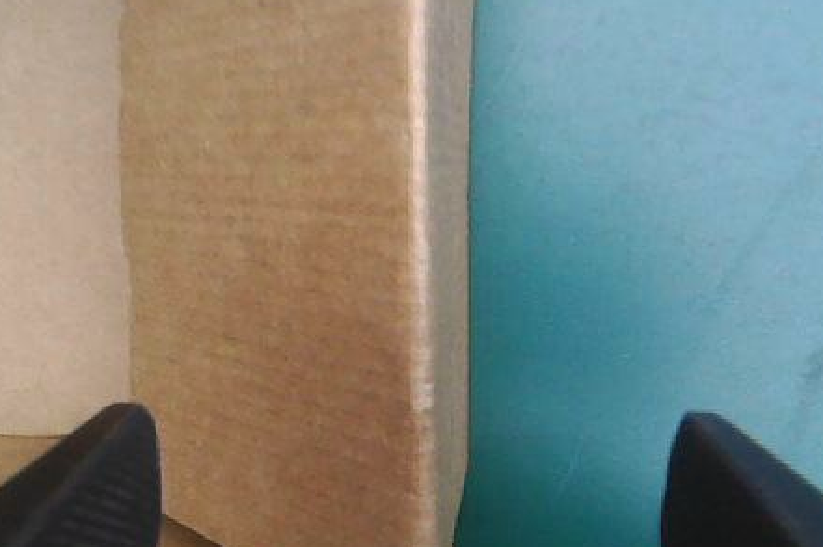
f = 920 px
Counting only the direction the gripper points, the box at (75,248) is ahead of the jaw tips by 6.1 inches.
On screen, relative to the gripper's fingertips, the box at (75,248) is higher.
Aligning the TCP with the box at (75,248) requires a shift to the left.
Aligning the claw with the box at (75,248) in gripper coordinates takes 3.9 inches left and 1.2 inches down.
